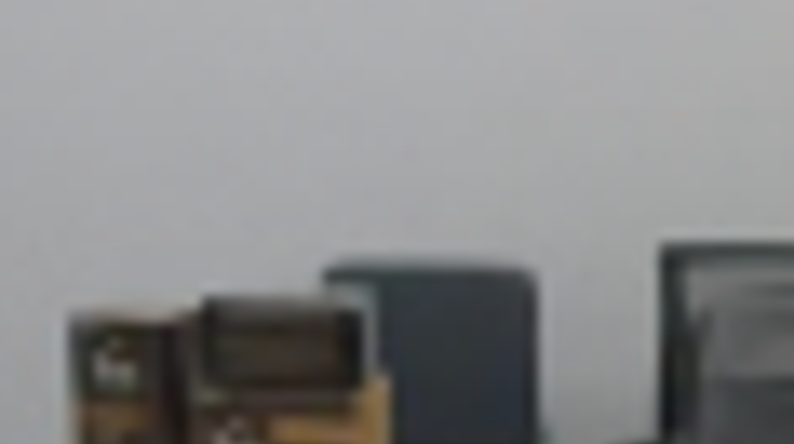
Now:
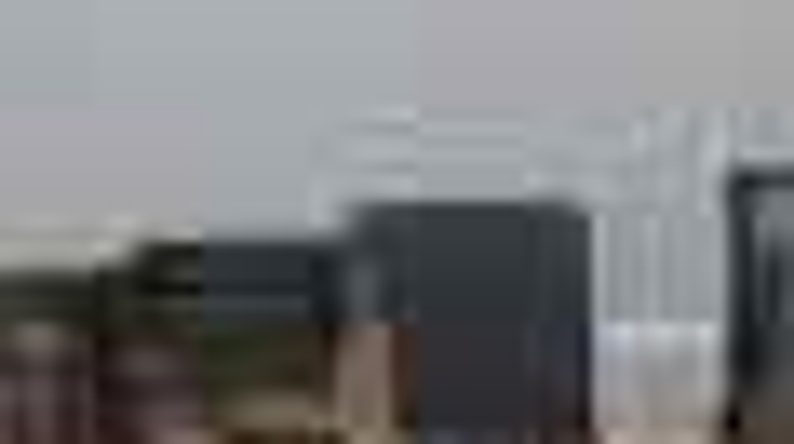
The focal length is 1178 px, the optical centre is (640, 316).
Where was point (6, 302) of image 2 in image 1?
[91, 341]
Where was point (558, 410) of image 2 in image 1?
out of view
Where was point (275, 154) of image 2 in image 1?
[261, 214]
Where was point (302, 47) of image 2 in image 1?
[288, 118]
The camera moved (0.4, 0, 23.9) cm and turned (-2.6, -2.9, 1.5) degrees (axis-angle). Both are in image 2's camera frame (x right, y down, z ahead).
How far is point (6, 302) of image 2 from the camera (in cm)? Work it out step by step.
Match in image 1: (91, 341)
Lens distortion: too large to triangulate
Depth ≈ 68.6 cm
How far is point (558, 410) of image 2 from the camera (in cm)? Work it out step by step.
Match in image 1: out of view, so can't triangulate
Depth ≈ 160.5 cm
